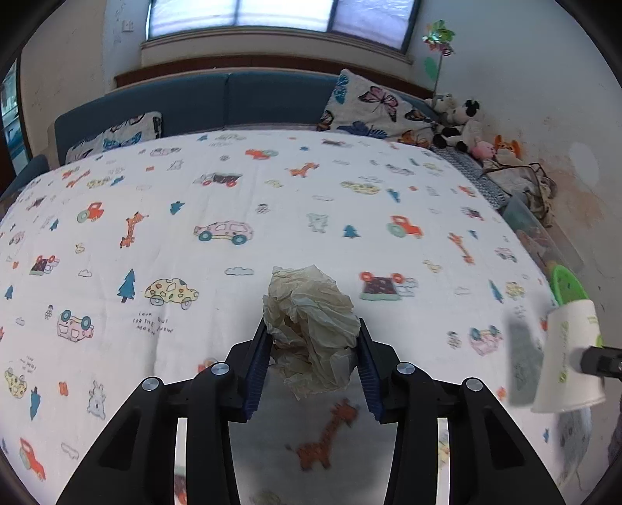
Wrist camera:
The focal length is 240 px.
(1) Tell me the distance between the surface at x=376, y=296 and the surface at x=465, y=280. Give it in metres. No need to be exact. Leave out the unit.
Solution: 0.11
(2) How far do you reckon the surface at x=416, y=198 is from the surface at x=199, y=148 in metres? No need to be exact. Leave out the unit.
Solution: 0.32
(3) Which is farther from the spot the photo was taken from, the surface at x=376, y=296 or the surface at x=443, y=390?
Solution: surface at x=376, y=296
